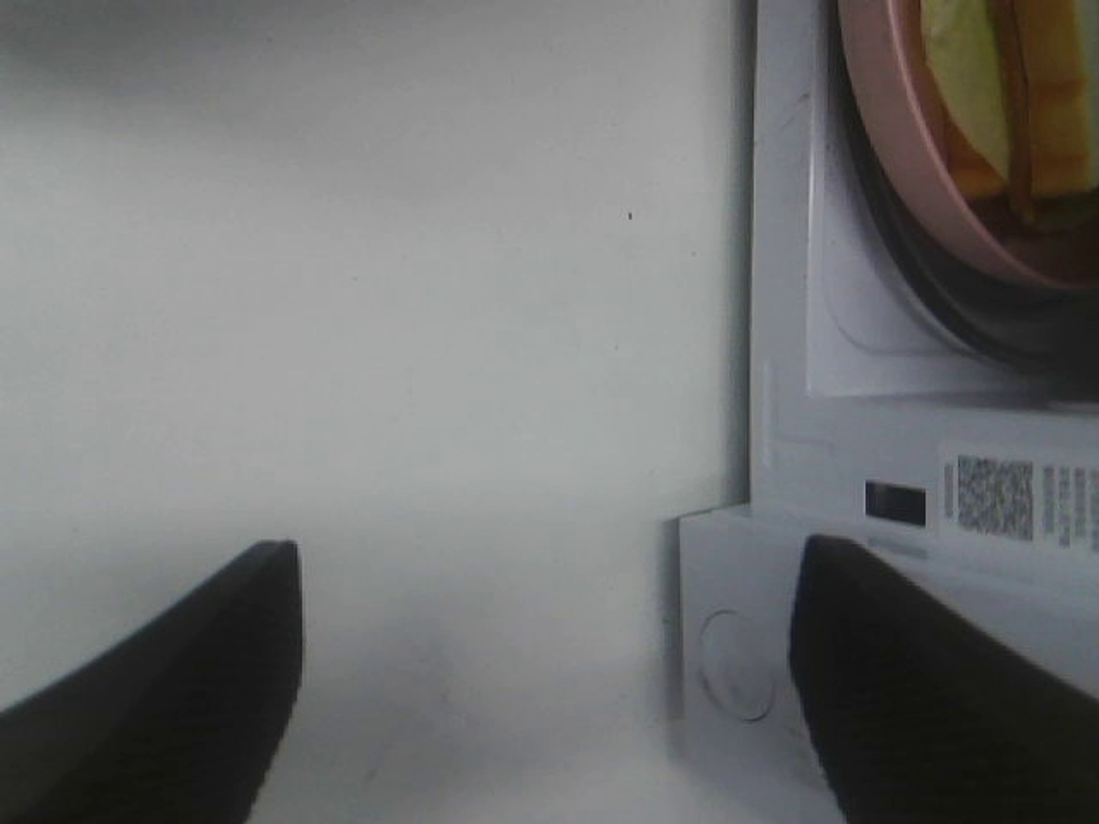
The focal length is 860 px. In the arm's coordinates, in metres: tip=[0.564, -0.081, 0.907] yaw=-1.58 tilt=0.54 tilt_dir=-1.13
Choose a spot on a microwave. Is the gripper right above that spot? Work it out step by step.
Microwave: pixel (924, 438)
Where the gripper would land: (285, 414)
Offset right in the picture ≈ 0.140 m
Offset up in the picture ≈ 0.001 m
Picture right, in the arm's axes = (cos(yaw), sin(yaw)) = (cos(-1.58), sin(-1.58)) = (-0.009, -1.000)
Picture up, in the arm's axes = (-sin(yaw), cos(yaw)) = (1.000, -0.009)
Move = offset right × picture right + offset up × picture up = 0.140 × (-0.009, -1.000) + 0.001 × (1.000, -0.009) = (0.000, -0.140) m
New position = tip + move = (0.564, -0.081) + (0.000, -0.140) = (0.564, -0.221) m
Distance to move = √(0.000² + (-0.140)²) = 0.140 m
Lined up (within 0.02 m)? 0.140 ≥ 0.02, so no
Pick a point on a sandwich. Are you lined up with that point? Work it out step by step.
Sandwich: pixel (1013, 64)
Where the gripper would land: (285, 414)
Offset right in the picture ≈ 0.243 m
Offset up in the picture ≈ 0.116 m
Picture right, in the arm's axes = (cos(yaw), sin(yaw)) = (cos(-1.58), sin(-1.58)) = (-0.009, -1.000)
Picture up, in the arm's axes = (-sin(yaw), cos(yaw)) = (1.000, -0.009)
Move = offset right × picture right + offset up × picture up = 0.243 × (-0.009, -1.000) + 0.116 × (1.000, -0.009) = (0.114, -0.244) m
New position = tip + move = (0.564, -0.081) + (0.114, -0.244) = (0.678, -0.325) m
Distance to move = √(0.114² + (-0.244)²) = 0.269 m
Lined up (within 0.02 m)? 0.269 ≥ 0.02, so no
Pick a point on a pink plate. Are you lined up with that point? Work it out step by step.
Pink plate: pixel (883, 42)
Where the gripper would land: (285, 414)
Offset right in the picture ≈ 0.181 m
Offset up in the picture ≈ 0.118 m
Picture right, in the arm's axes = (cos(yaw), sin(yaw)) = (cos(-1.58), sin(-1.58)) = (-0.009, -1.000)
Picture up, in the arm's axes = (-sin(yaw), cos(yaw)) = (1.000, -0.009)
Move = offset right × picture right + offset up × picture up = 0.181 × (-0.009, -1.000) + 0.118 × (1.000, -0.009) = (0.116, -0.182) m
New position = tip + move = (0.564, -0.081) + (0.116, -0.182) = (0.680, -0.263) m
Distance to move = √(0.116² + (-0.182)²) = 0.216 m
Lined up (within 0.02 m)? 0.216 ≥ 0.02, so no
